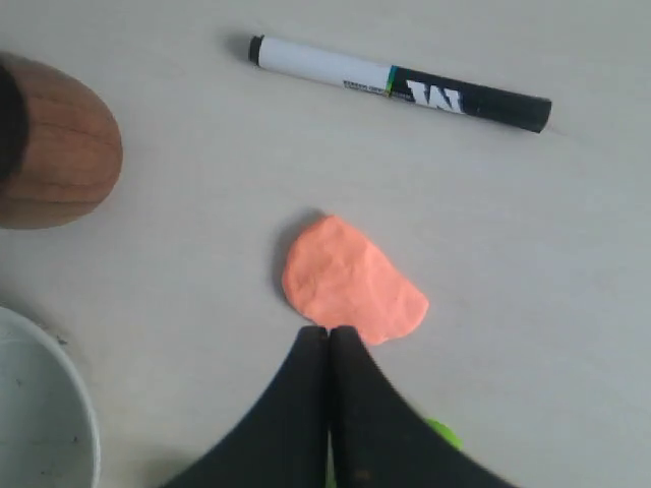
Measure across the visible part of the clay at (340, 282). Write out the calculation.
Actual size ≈ 6.8 cm
Edge pixels: (297, 238), (396, 338)
Apparent size = √((396 - 297)² + (338 - 238)²) = 141 px
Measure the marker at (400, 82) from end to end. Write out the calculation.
Actual size ≈ 14.6 cm
Edge pixels: (250, 47), (548, 117)
Apparent size = √((548 - 250)² + (117 - 47)²) = 306 px
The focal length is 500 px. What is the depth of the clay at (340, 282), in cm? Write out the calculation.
Distance = focal length × actual size / apparent size = 500 × 6.8 / 141 = 24.1 cm
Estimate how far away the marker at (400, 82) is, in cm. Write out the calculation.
Distance = focal length × actual size / apparent size = 500 × 14.6 / 306 = 23.9 cm
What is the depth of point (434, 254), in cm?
24.7
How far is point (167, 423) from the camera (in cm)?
25.4
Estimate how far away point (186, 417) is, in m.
0.254
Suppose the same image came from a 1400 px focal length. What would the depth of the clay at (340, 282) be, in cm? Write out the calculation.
Distance = focal length × actual size / apparent size = 1400 × 6.8 / 141 = 67.5 cm
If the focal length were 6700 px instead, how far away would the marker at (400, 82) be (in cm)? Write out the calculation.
Distance = focal length × actual size / apparent size = 6700 × 14.6 / 306 = 319.7 cm
